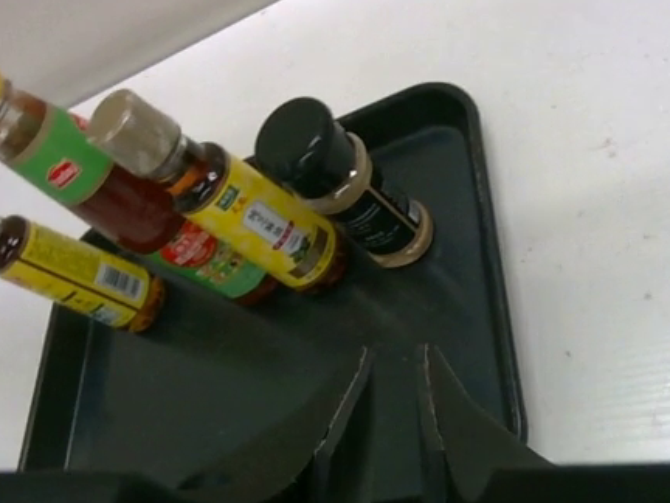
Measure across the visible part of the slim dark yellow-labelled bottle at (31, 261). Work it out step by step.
Real size ≈ 3.6 cm
Edge pixels: (21, 286), (46, 229)
Apparent size = √((46 − 21)² + (286 − 229)²) = 62 px
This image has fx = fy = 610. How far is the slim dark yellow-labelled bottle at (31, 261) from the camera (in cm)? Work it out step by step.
Depth = focal length × real size ÷ apparent size = 610 × 3.6 ÷ 62 = 35.4 cm
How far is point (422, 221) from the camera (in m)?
0.33
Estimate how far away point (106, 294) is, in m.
0.39
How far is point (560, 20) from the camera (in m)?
0.36
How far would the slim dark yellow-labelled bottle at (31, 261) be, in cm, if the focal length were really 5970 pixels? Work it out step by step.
Depth = focal length × real size ÷ apparent size = 5970 × 3.6 ÷ 62 = 346.6 cm
